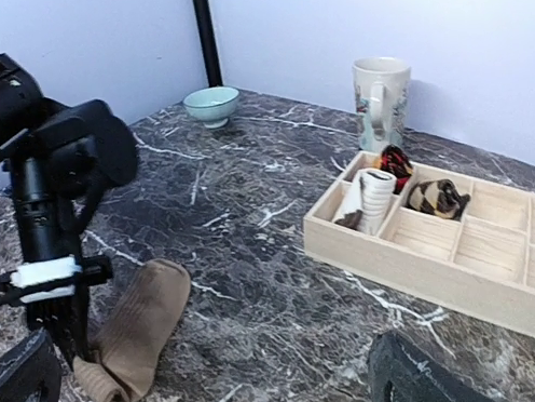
If we only count the gripper's forward direction, how far is the wooden tray at pixel x=495, y=266 from the fingertips?
A: 101 mm
B: 36 mm
C: 60 mm
D: 167 mm
D
How far sideways must you move the gripper to be aligned with the wooden tray at pixel x=495, y=266?
A: right: 291 mm
B: left: 291 mm
A
In the direction the fingers point, how far is the tan sock at pixel x=131, y=339 ahead of the jaws?
A: 77 mm
B: 161 mm
B
Should the hand be moved left or right to match up with the tan sock at pixel x=131, y=339?
A: left
B: right
A
